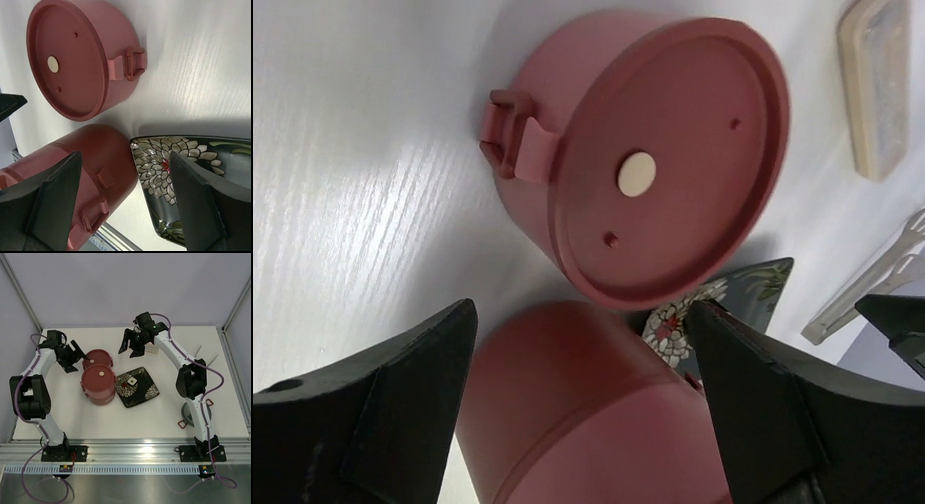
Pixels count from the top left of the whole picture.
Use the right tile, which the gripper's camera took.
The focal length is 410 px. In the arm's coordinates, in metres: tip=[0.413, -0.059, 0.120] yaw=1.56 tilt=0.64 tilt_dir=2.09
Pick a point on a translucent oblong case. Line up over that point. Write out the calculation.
Translucent oblong case: at (879, 79)
Going straight down, the gripper lands at: (484, 205)
Gap right in the picture ≈ 0.334 m
Gap up in the picture ≈ 0.045 m
Picture right, in the arm's axes = (cos(yaw), sin(yaw)) = (cos(1.56), sin(1.56)) = (0.011, 1.000)
Picture up, in the arm's axes = (-sin(yaw), cos(yaw)) = (-1.000, 0.011)
Move = gap right · picture right + gap up · picture up = 0.334 · (0.011, 1.000) + 0.045 · (-1.000, 0.011) = (-0.041, 0.334) m
Target = tip + move = (0.413, -0.059) + (-0.041, 0.334) = (0.372, 0.275) m
Distance to move = √((-0.041)² + 0.334²) = 0.337 m
Lined up to begin with (within 0.02 m)? 0.337 ≥ 0.02, so no
